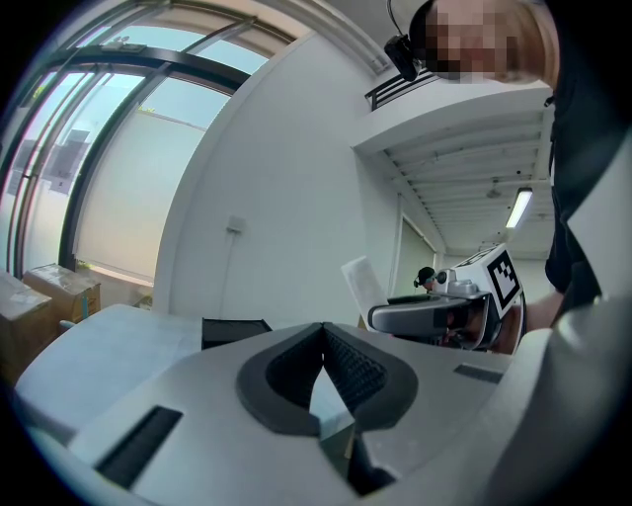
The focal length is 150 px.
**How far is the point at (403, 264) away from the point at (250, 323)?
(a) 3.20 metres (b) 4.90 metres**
a

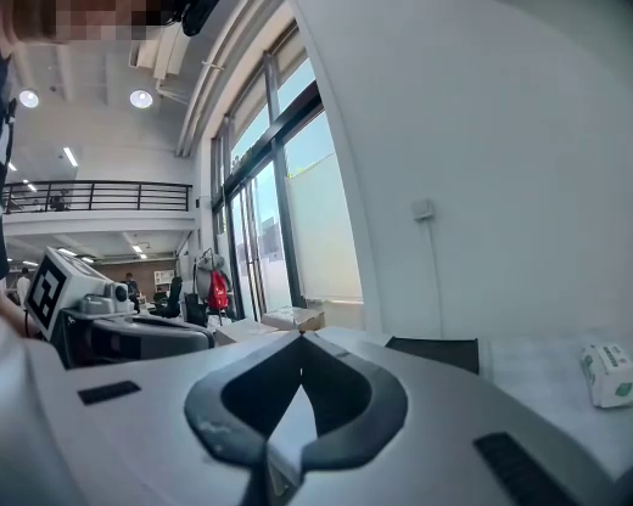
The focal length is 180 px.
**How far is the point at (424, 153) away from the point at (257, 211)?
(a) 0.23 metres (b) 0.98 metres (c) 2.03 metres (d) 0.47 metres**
c

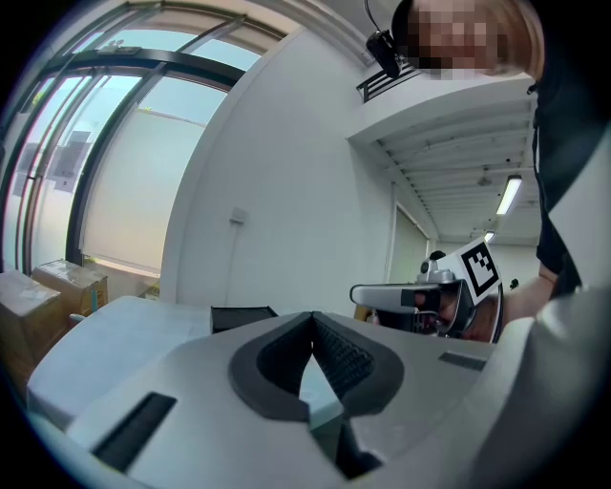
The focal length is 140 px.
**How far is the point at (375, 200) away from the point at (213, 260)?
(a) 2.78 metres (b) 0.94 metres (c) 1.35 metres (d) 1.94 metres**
d

